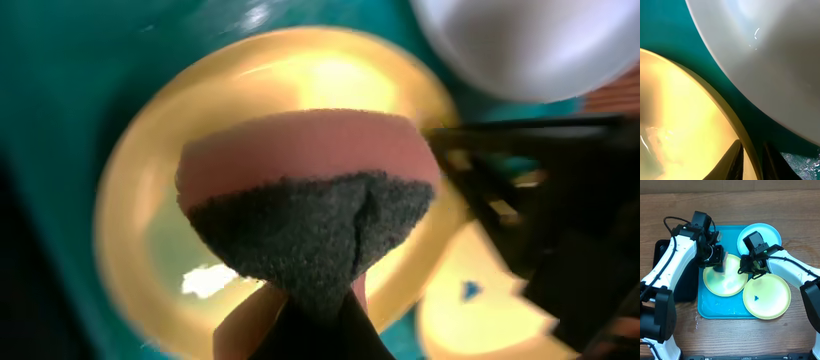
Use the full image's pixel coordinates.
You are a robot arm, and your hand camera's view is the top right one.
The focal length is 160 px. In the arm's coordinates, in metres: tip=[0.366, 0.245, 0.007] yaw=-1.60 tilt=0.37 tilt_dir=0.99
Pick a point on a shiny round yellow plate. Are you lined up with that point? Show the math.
Shiny round yellow plate: at (653, 110)
Going straight down, the gripper lands at: (751, 148)
Offset right in the picture ~ -0.081 m
Offset up in the picture ~ 0.011 m
Picture right, in the arm's axes = (cos(yaw), sin(yaw)) = (cos(-1.60), sin(-1.60)) = (-0.029, -1.000)
Picture up, in the arm's axes = (-sin(yaw), cos(yaw)) = (1.000, -0.029)
Move = offset right * picture right + offset up * picture up = -0.081 * (-0.029, -1.000) + 0.011 * (1.000, -0.029) = (0.013, 0.081) m
New position = tip + move = (0.366, 0.245) + (0.013, 0.081) = (0.379, 0.326) m
Distance to move = sqrt(0.013**2 + 0.081**2) = 0.082 m
Lined up (within 0.02 m)? 0.082 >= 0.02, so no
